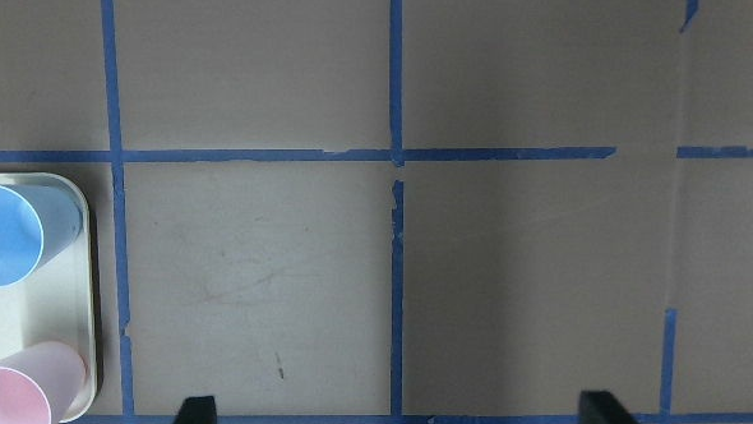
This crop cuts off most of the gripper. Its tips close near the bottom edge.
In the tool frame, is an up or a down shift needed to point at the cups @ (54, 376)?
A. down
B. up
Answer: A
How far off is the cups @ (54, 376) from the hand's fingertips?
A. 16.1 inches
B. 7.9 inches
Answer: A
